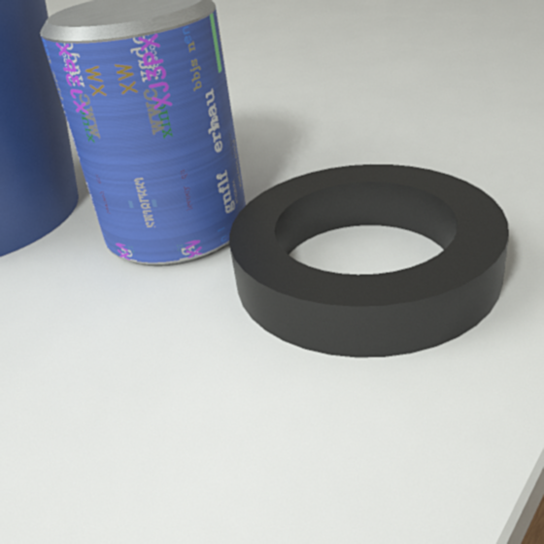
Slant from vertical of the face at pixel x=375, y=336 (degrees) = 0
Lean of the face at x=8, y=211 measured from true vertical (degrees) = 8
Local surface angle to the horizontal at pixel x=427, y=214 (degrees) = 90
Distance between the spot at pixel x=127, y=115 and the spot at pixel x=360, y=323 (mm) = 124
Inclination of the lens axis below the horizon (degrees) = 34
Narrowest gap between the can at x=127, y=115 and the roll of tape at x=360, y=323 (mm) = 10
